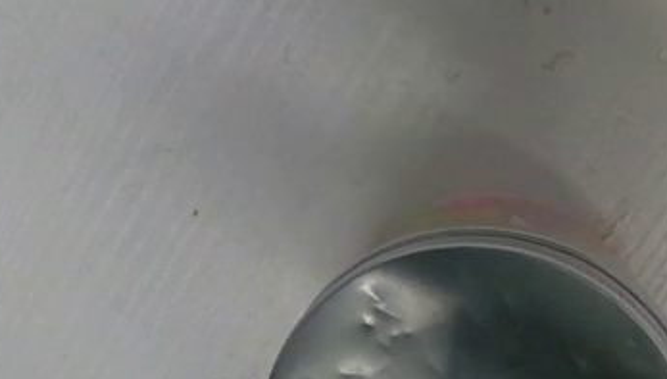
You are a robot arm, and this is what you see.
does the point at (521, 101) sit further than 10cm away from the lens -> Yep.
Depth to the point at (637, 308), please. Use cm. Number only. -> 13.9
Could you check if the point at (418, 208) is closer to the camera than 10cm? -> Nope.
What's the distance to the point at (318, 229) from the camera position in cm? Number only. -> 21.5
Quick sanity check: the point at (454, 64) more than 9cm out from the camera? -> Yep.
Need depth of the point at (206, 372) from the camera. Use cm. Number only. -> 22.5
